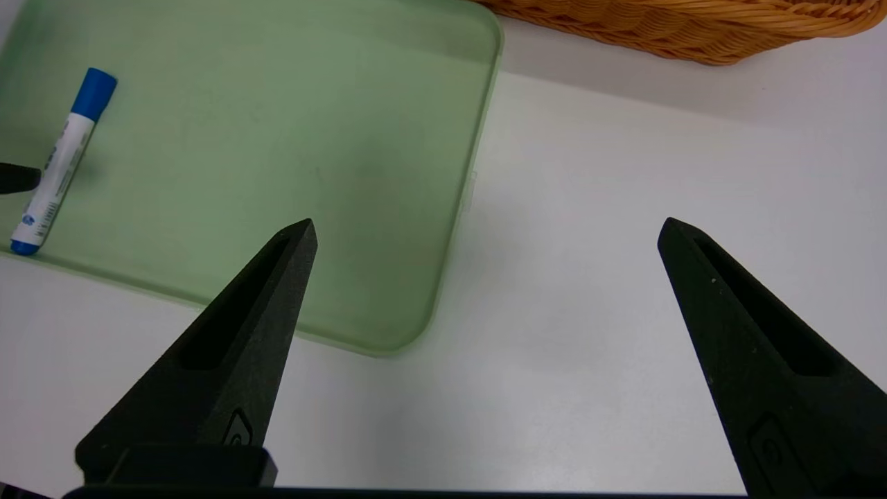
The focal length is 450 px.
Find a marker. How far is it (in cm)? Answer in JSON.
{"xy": [55, 167], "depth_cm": 32.2}
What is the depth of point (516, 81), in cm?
34.0
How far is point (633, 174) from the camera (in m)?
0.32
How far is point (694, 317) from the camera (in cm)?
10.2
